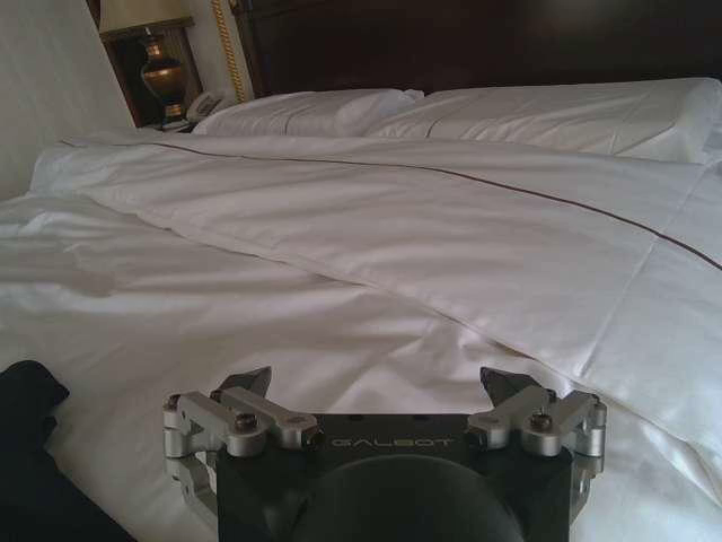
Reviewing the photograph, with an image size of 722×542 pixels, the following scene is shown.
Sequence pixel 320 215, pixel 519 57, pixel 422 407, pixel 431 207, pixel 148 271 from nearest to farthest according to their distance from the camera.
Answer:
pixel 422 407
pixel 431 207
pixel 320 215
pixel 148 271
pixel 519 57

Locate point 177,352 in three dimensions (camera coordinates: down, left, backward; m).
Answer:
(0.090, 0.204, -0.504)

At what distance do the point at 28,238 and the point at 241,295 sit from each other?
0.68m

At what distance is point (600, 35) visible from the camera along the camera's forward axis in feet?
3.44

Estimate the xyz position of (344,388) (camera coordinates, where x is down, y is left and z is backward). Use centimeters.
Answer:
(9.7, 1.0, -37.3)

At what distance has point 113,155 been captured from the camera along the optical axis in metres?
1.03

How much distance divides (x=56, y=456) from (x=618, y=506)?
458 mm

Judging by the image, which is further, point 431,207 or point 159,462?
point 431,207

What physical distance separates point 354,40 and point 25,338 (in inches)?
54.10

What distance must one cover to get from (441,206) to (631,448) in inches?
11.35

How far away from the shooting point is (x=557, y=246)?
0.42 metres

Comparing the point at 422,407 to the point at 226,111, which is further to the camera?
the point at 226,111

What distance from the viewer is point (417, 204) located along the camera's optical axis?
0.51 meters

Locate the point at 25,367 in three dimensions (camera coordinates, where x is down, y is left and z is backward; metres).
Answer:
(0.100, 0.354, -0.468)

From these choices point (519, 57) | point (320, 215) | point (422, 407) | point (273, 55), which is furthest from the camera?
point (273, 55)

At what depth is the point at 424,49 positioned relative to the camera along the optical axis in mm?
1359

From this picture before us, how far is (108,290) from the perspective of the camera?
0.63 metres

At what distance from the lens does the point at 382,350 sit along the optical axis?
40.1 cm

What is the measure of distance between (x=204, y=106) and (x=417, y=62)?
43.15 inches

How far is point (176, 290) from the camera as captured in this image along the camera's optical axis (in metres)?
0.59

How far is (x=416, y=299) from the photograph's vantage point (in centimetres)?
44.0

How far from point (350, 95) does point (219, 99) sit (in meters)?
0.90
